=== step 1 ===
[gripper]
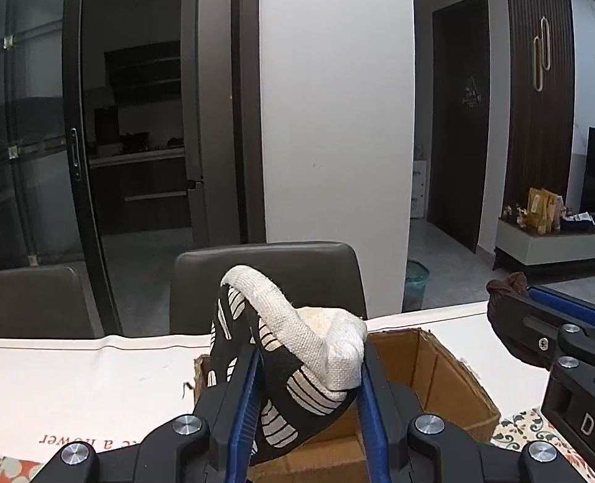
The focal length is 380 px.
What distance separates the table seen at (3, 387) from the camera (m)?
Looks like 0.45 m.
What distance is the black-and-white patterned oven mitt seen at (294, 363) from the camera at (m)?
Looks like 0.10 m.
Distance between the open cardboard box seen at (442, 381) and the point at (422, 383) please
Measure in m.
Around 0.04 m, point to point.
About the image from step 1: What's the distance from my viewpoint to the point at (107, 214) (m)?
Approximately 3.17 m.
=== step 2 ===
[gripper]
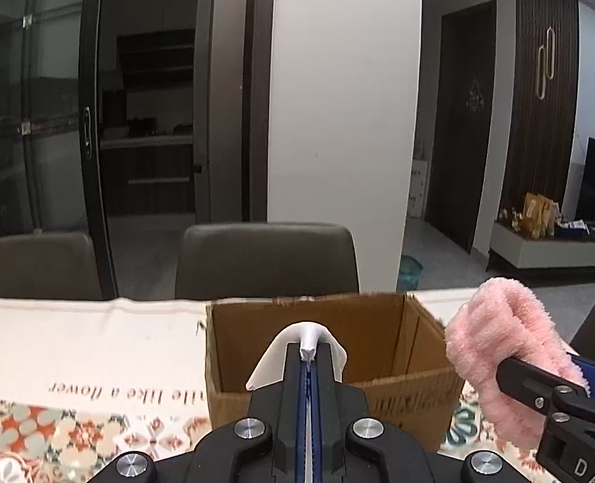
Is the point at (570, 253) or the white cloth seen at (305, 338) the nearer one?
The nearer one is the white cloth seen at (305, 338).
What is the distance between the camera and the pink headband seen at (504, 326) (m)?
That's 0.16 m.
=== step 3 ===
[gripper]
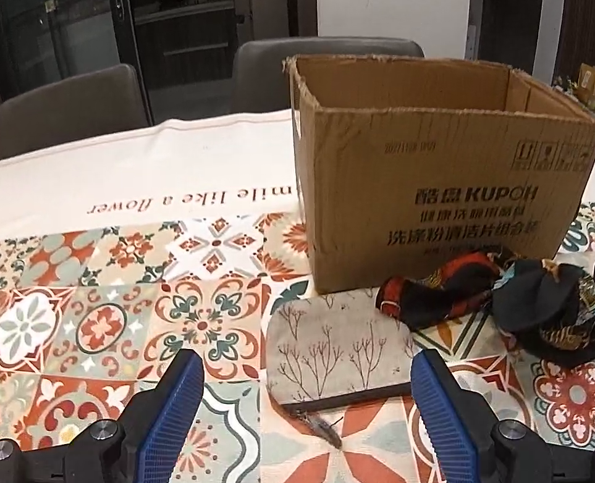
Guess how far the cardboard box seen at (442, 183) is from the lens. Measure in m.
The depth is 0.23 m.
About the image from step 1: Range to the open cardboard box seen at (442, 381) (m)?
It's roughly 0.33 m from the lens.
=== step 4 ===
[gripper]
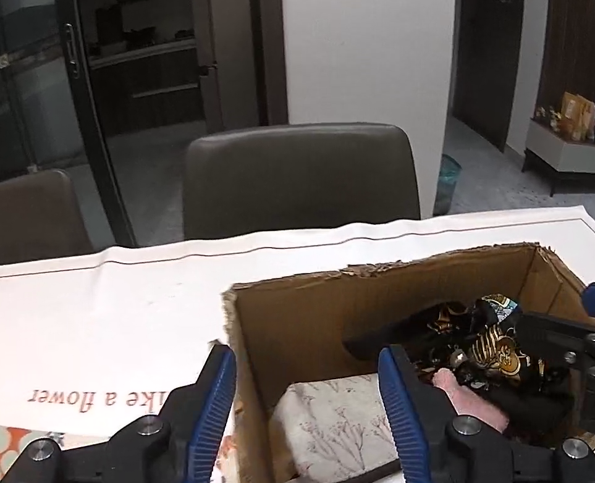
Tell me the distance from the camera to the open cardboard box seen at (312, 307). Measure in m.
Close to 0.24 m.
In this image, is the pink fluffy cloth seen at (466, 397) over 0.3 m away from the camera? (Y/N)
N
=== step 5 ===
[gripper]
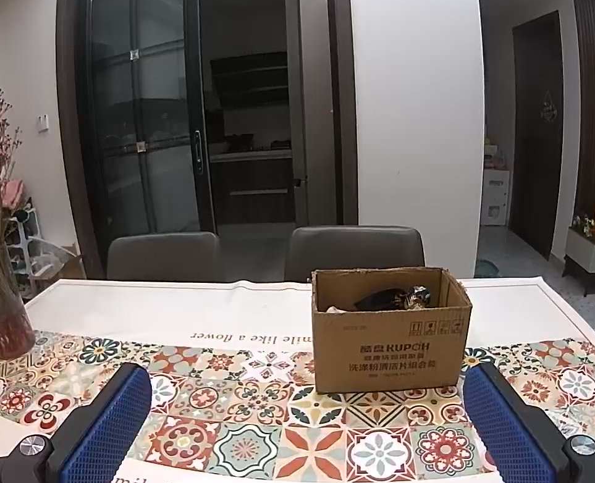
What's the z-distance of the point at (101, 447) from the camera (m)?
0.08 m from the camera.
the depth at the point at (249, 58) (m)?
Around 3.47 m.
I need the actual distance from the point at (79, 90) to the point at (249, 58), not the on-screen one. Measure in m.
That's roughly 2.12 m.
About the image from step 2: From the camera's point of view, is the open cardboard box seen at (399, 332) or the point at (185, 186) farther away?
The point at (185, 186), I'd say.
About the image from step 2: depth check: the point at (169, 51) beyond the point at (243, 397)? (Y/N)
Y
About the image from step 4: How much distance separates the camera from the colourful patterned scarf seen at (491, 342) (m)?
Looks like 0.22 m.
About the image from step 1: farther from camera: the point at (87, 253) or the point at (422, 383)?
The point at (87, 253) is further away.
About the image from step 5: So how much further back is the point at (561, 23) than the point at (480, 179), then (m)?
0.42 m, approximately.
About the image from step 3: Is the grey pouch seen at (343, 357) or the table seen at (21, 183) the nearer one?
The grey pouch is closer.
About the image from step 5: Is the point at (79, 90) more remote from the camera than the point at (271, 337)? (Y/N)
Y
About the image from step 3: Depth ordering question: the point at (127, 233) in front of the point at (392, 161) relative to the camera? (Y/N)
N
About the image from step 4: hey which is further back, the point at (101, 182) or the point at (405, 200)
Looks like the point at (101, 182).
